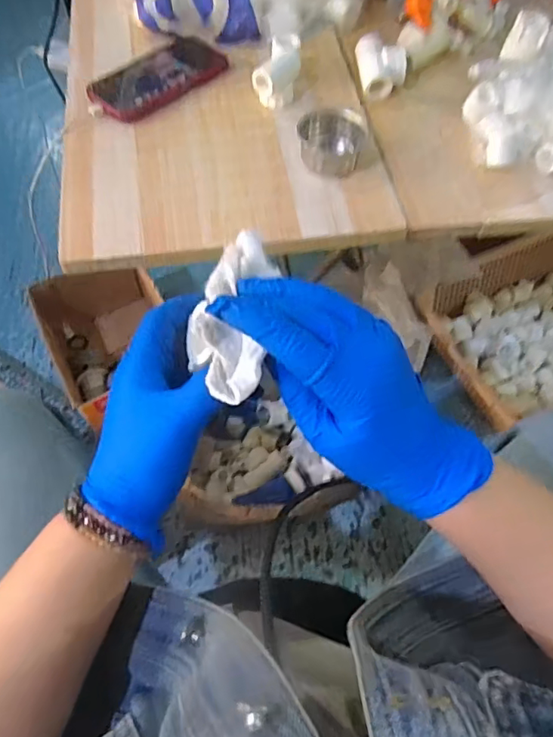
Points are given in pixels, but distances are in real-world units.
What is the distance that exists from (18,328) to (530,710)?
1.060m

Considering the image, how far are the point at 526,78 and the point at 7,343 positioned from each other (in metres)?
0.935

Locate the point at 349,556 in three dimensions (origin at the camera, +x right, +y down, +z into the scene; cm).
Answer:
(11.2, 29.0, 85.1)

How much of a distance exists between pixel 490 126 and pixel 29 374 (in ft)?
2.794

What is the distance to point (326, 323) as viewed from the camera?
268 millimetres

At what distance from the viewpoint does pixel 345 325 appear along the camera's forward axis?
274 millimetres

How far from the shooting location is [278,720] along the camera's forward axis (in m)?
0.187

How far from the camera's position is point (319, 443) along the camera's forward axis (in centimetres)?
28.2

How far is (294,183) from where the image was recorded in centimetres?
58.9

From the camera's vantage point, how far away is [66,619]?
0.271 metres

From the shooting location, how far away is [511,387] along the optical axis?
967 mm

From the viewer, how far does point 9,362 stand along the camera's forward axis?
1027 millimetres

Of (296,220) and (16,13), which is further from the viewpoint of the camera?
(16,13)

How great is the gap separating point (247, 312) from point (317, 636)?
20.6cm

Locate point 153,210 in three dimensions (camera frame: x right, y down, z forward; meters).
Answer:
(-0.125, -0.161, 0.564)

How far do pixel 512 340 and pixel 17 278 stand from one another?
3.189 feet

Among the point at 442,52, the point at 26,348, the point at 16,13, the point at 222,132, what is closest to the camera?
the point at 222,132

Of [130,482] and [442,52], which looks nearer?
[130,482]

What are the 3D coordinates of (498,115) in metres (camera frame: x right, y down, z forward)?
(0.243, -0.278, 0.606)

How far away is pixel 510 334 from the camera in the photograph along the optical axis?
1.040 meters

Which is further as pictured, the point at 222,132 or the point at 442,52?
the point at 442,52

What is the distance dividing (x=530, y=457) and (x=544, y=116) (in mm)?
379

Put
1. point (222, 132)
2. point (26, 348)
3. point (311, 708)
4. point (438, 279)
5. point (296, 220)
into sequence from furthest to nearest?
1. point (26, 348)
2. point (438, 279)
3. point (222, 132)
4. point (296, 220)
5. point (311, 708)
